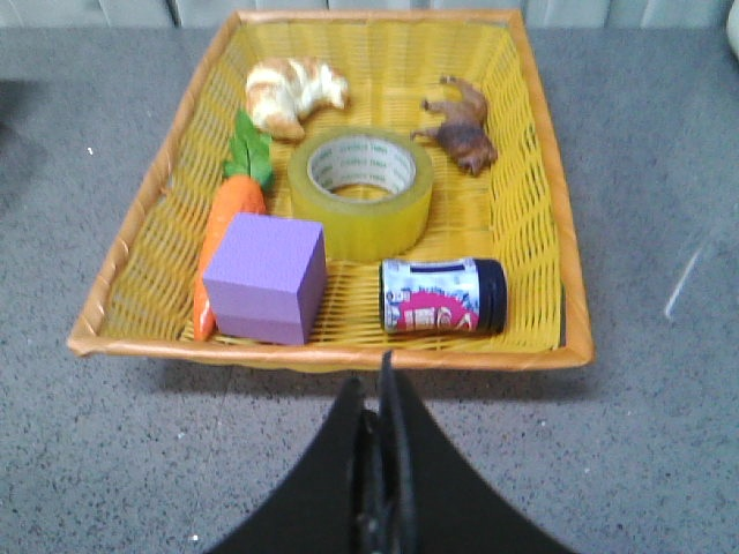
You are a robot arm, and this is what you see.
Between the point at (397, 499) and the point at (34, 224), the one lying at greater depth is the point at (34, 224).
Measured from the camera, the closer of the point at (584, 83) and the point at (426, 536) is the point at (426, 536).
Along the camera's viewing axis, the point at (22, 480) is 334 millimeters out.
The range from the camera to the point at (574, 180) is 498 millimeters.
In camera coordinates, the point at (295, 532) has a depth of 65 millimeters.
